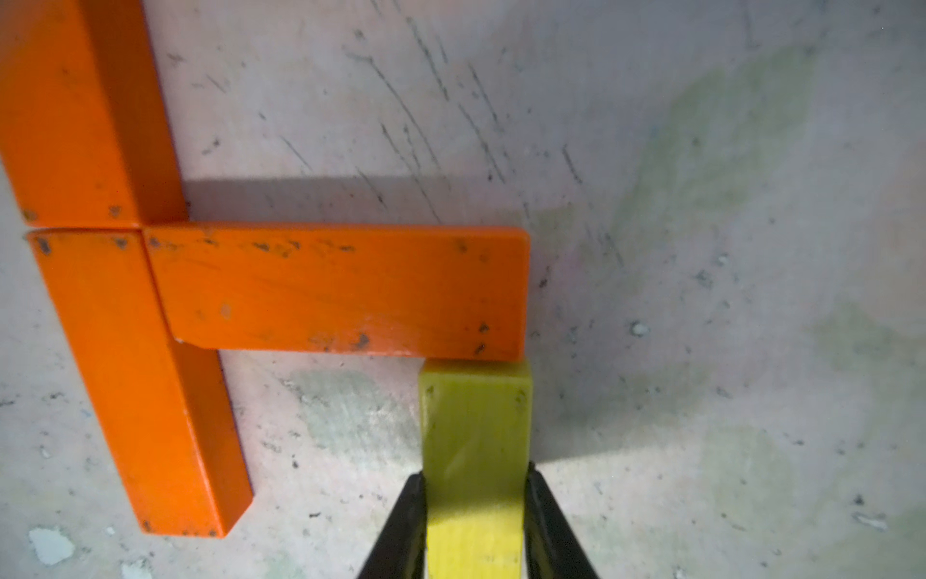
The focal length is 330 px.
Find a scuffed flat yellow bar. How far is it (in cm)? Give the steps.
Position in the image: (476, 441)
Edge pixels: (423, 469), (528, 469)
Size in the image = 528 - 423 = 105 px
Physical size: about 2.7 cm
Depth = focal length * physical size / size in the image = 330 * 2.7 / 105 = 8.5 cm
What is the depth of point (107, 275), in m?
0.080
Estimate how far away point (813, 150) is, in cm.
7.4
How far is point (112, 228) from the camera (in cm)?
7.8
